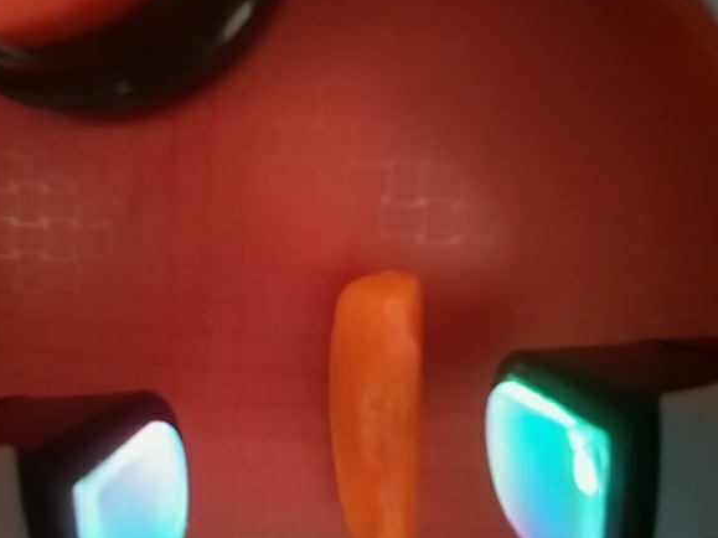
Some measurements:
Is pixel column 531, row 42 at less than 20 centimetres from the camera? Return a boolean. True
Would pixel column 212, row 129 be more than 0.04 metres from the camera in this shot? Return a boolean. True
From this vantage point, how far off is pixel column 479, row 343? I'd say 9.8 centimetres.
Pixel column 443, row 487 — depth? I'd say 10.1 centimetres.
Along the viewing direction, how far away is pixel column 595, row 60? The depth is 9.2 centimetres.
